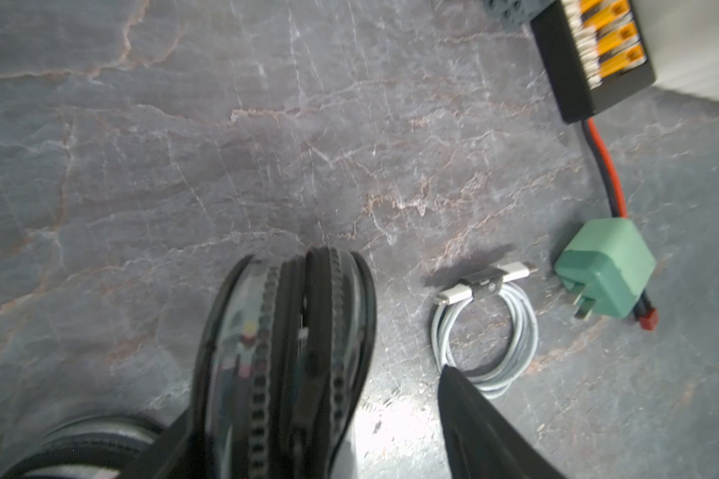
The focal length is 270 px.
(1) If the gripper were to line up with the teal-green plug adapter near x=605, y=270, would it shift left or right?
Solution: Right.
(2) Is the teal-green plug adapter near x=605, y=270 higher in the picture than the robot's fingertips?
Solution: Yes.
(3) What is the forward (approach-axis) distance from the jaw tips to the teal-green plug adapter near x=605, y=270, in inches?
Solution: 2.7 in.
